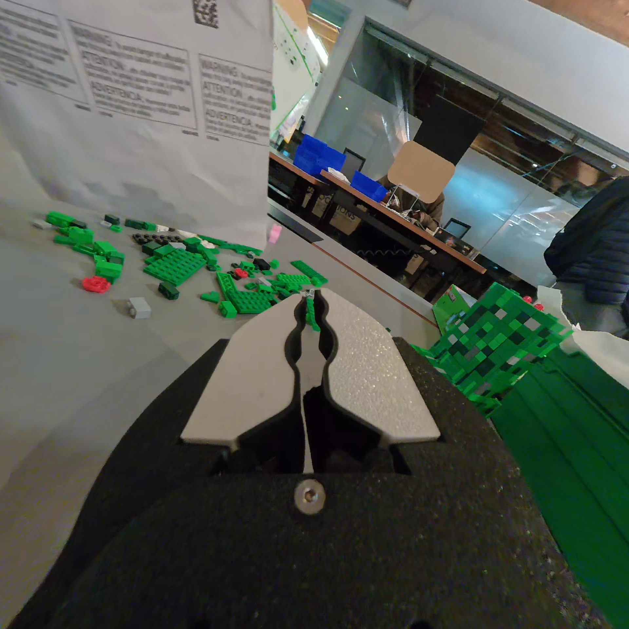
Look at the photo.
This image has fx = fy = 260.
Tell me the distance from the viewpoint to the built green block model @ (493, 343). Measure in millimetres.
242
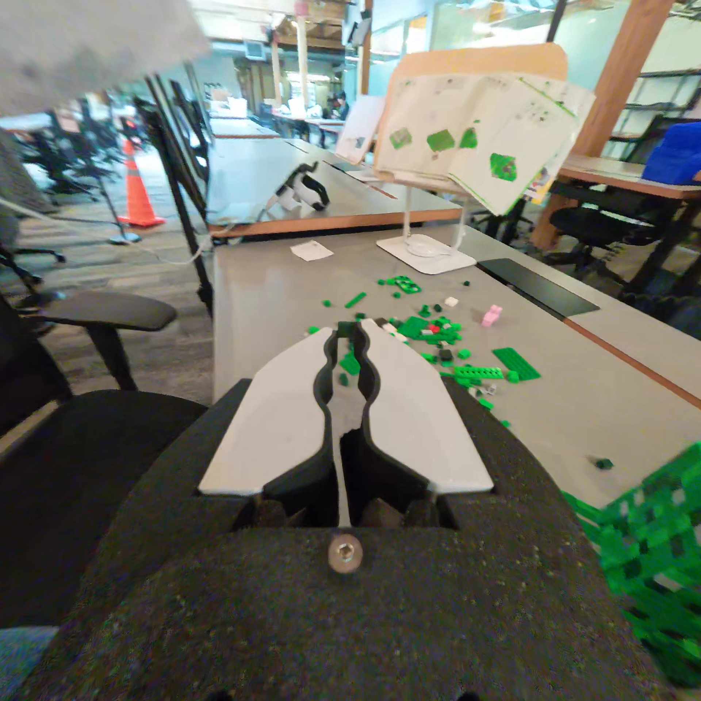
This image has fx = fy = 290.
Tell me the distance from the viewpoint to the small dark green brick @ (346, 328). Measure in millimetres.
145
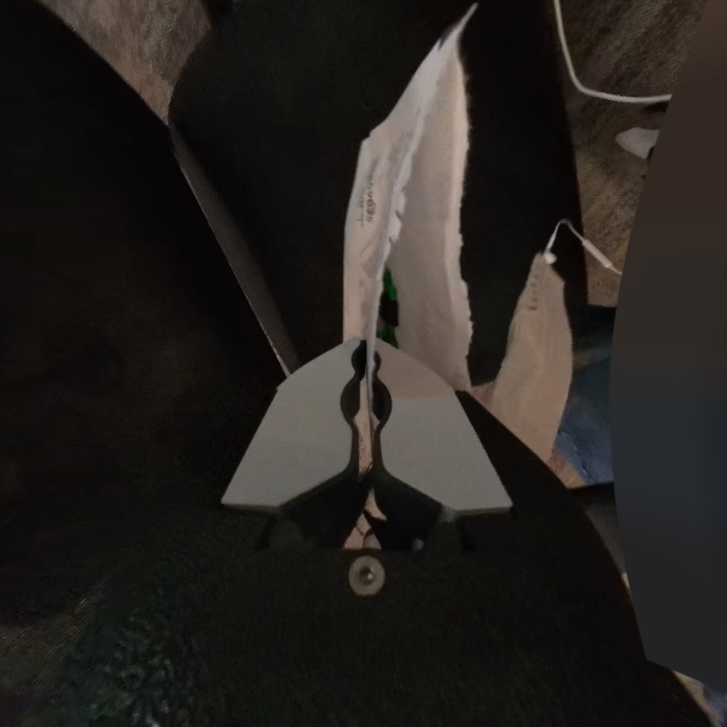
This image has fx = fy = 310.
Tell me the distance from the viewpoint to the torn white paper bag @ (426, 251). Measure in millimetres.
93
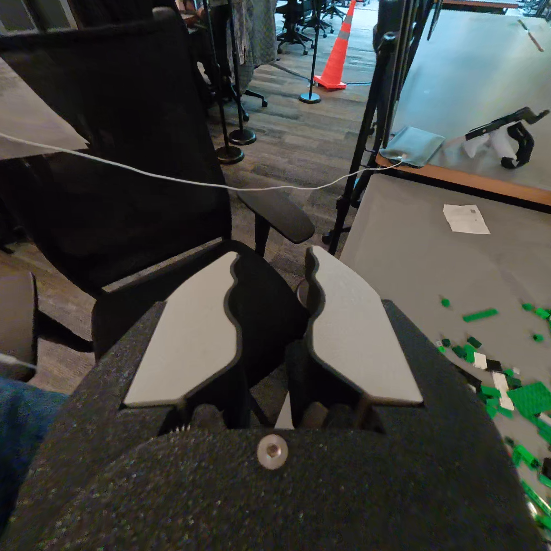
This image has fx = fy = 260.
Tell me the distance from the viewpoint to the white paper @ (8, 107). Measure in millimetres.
252
